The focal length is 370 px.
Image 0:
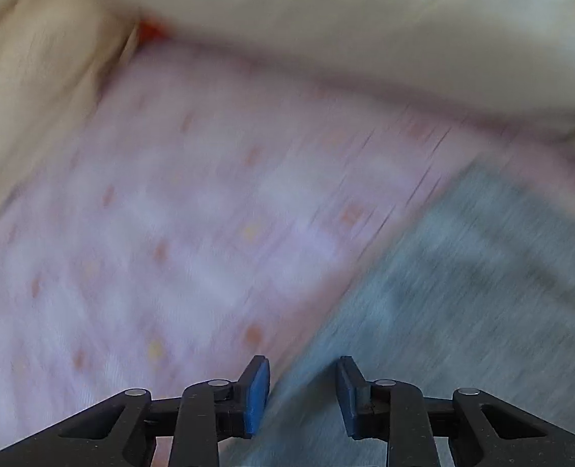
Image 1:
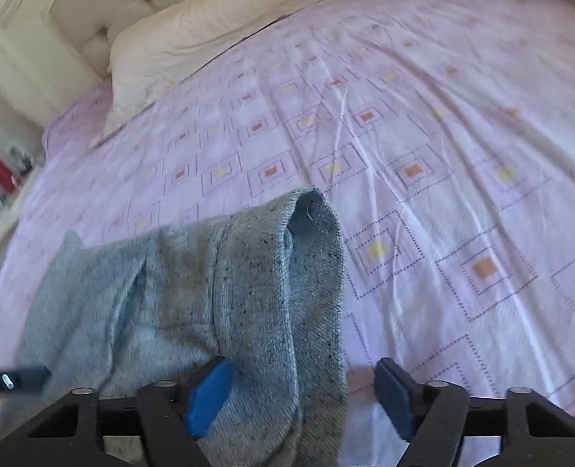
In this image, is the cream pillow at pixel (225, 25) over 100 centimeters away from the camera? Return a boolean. False
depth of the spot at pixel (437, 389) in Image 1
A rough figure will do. 9 centimeters.
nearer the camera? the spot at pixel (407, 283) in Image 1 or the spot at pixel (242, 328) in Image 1 That would be the spot at pixel (242, 328) in Image 1.
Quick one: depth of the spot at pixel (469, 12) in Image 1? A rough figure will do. Close to 33 centimeters.
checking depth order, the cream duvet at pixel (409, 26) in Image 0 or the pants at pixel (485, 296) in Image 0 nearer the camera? The closer one is the pants.
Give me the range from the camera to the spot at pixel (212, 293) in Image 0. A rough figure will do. Maybe 18 centimeters.
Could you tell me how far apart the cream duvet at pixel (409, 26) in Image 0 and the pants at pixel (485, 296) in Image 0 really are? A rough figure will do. It comes to 17 centimeters.
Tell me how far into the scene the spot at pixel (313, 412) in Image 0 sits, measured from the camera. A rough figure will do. Depth: 12 centimeters.
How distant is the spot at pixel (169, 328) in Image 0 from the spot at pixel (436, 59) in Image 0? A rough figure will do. That's roughly 22 centimeters.
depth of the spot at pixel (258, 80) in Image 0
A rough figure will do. Approximately 28 centimeters.
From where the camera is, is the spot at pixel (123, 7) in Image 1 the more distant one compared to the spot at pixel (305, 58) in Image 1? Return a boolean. True
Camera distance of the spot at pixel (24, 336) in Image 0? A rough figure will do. 19 centimeters from the camera.
